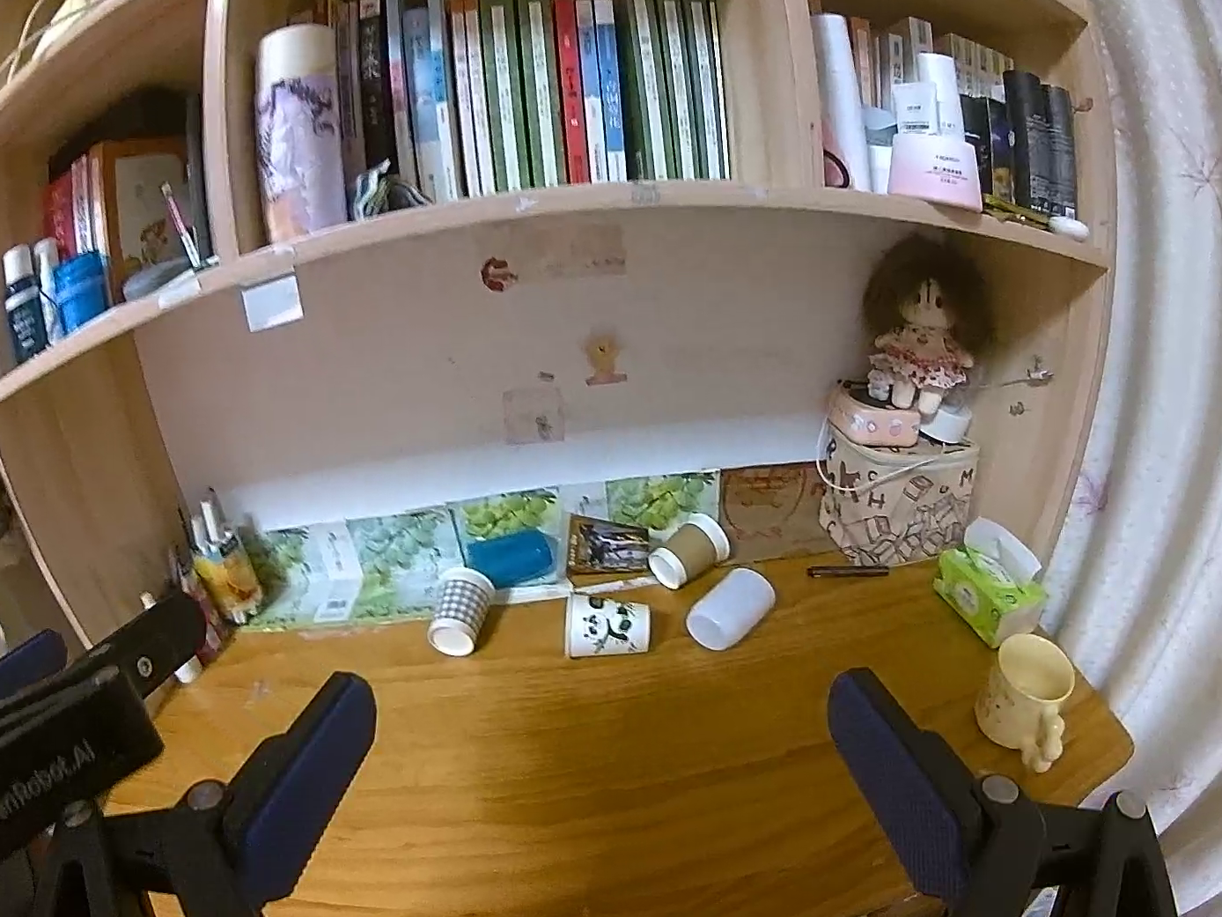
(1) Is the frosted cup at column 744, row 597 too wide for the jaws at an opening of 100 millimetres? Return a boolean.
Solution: False
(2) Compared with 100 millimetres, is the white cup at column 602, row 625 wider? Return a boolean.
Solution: False
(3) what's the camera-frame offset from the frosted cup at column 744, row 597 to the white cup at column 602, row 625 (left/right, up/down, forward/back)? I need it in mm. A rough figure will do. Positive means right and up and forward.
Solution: [-153, -25, -18]
